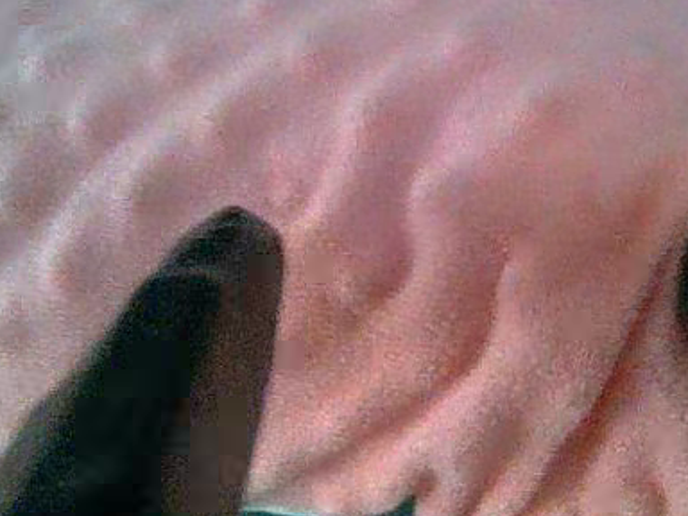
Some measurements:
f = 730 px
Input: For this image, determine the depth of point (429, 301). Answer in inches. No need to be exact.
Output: 4 inches
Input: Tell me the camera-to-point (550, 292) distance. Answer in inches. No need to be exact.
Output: 4 inches
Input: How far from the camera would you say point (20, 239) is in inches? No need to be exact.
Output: 5 inches
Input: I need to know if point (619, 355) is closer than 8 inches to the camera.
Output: yes
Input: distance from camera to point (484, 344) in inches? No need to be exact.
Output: 4 inches
